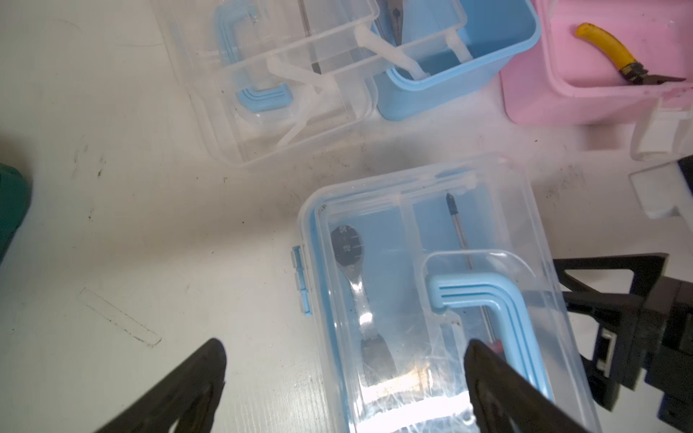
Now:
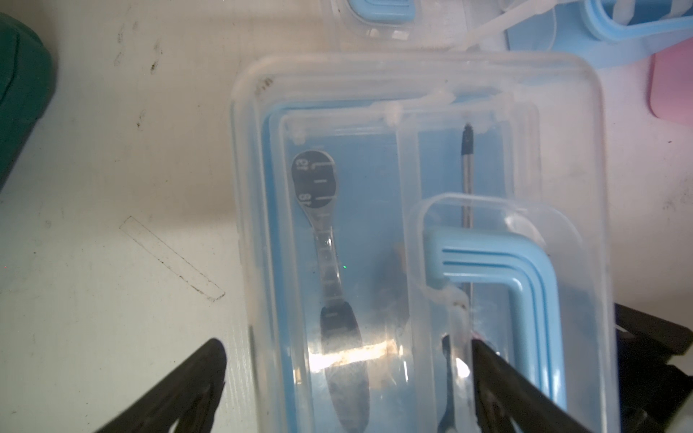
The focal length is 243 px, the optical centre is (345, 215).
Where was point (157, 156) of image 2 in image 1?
[104, 237]
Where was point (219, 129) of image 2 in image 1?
[150, 208]
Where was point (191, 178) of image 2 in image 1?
[130, 250]
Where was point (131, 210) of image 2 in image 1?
[85, 283]
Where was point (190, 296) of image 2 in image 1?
[133, 345]
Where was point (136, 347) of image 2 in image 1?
[91, 397]
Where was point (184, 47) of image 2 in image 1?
[121, 155]
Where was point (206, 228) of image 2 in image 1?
[144, 286]
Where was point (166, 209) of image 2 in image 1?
[112, 277]
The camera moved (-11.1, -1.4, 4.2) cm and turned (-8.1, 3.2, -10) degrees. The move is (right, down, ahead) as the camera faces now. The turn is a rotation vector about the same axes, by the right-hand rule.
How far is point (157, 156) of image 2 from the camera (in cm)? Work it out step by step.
Same point in image 1: (104, 237)
Lens distortion: small
Without the rotation = (104, 237) rotated by (8.1, -3.2, 10) degrees = (76, 157)
Disparity in x = 76 - 157 = -81 px
Pixels from centre = 76 - 345 = -269 px
Depth = (focal length · move right - pixels from centre · move ahead) / disparity = (243 · (-11.1) - (-269) · 4.2) / (-81) = (-2697.3 - (-1129.8)) / (-81) = -1567.5 / (-81) = 19.4 cm
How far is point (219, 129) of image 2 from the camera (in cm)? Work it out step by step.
Same point in image 1: (150, 208)
Lens distortion: small
Without the rotation = (150, 208) rotated by (8.1, -3.2, 10) degrees = (129, 134)
Disparity in x = 129 - 219 = -90 px
Pixels from centre = 129 - 345 = -216 px
Depth = (focal length · move right - pixels from centre · move ahead) / disparity = (243 · (-11.1) - (-216) · 4.2) / (-90) = (-2697.3 - (-907.2)) / (-90) = -1790.1 / (-90) = 19.9 cm
